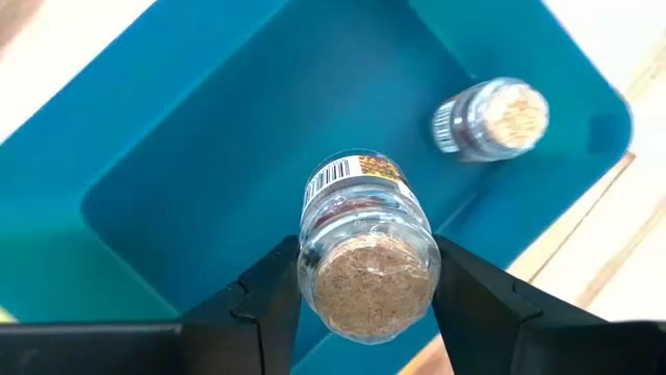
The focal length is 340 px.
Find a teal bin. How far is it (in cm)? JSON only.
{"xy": [158, 163], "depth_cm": 20.1}
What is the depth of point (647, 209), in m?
0.230
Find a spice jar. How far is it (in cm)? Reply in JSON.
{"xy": [368, 258], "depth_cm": 8.3}
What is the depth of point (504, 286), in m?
0.071
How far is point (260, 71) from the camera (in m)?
0.202
